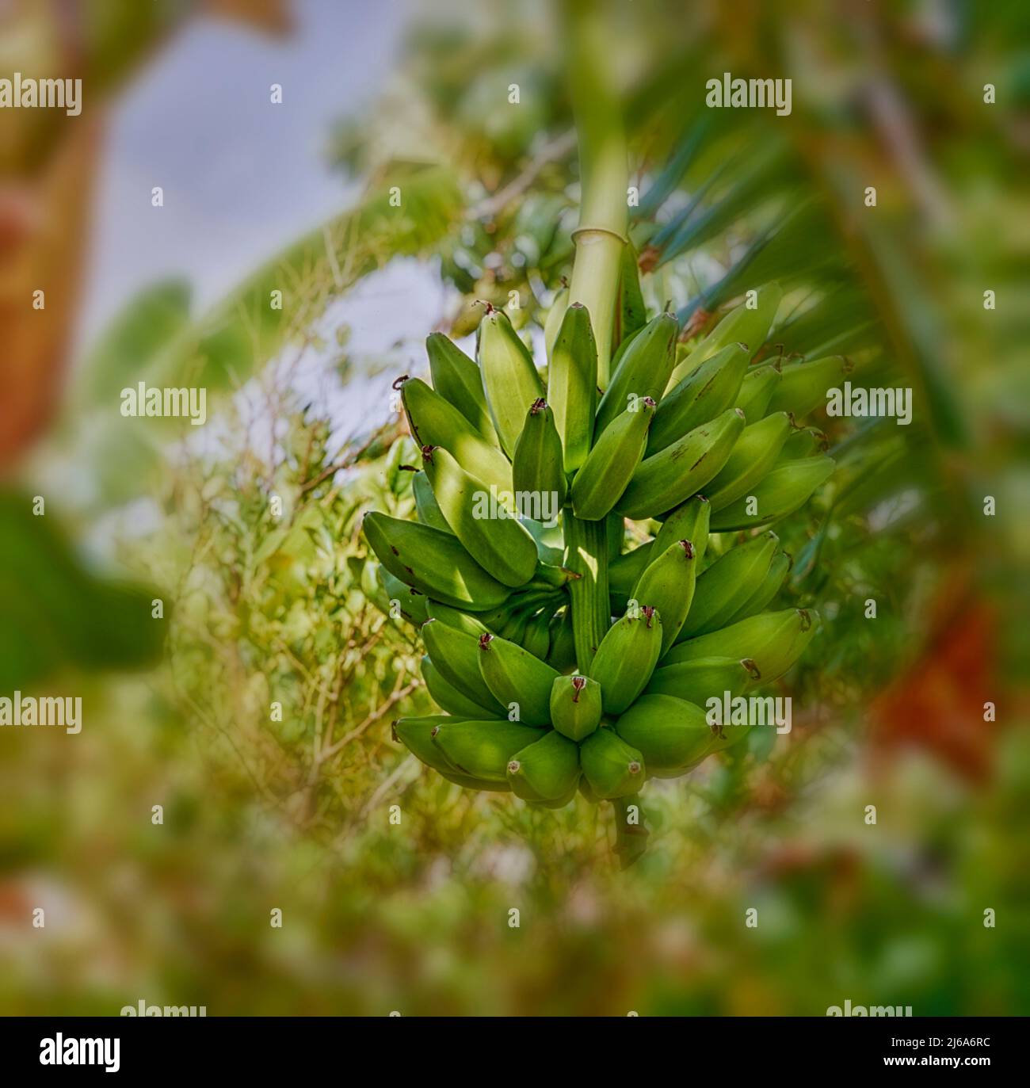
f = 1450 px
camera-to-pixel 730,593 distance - 113.4 cm
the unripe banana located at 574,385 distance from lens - 110.1 cm
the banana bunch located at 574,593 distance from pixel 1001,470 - 38.9 cm
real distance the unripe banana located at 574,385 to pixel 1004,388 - 37.8 cm
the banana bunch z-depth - 109.4 cm
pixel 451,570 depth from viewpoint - 111.0 cm
